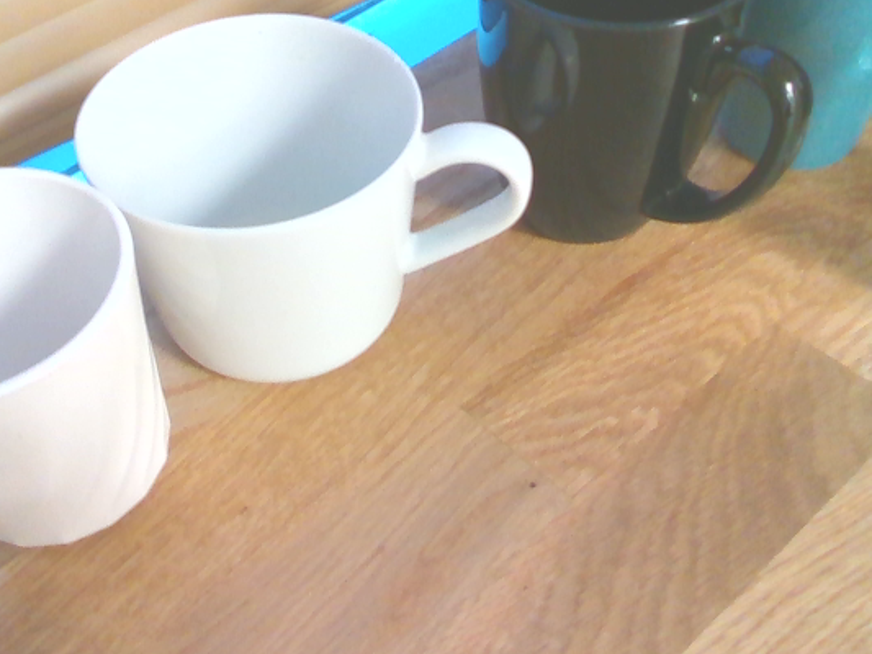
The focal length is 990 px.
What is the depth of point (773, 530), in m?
0.28
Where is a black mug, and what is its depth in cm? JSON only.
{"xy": [612, 61], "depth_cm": 29.0}
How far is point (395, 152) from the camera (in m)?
0.30
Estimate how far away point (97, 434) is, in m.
0.26
